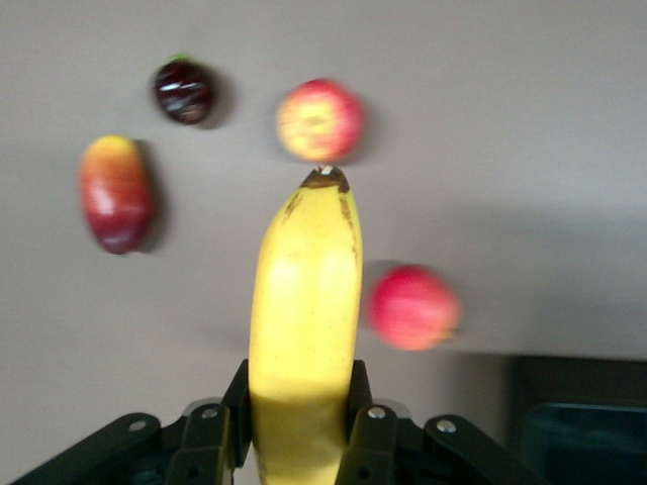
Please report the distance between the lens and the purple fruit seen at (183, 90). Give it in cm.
35.6 cm

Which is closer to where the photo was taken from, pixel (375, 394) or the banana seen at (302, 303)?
the banana seen at (302, 303)

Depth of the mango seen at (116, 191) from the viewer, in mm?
381 mm

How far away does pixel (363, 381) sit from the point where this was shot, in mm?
143 mm

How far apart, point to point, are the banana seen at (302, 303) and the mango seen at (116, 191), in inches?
13.2 in

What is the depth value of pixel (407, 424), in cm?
12.0 cm

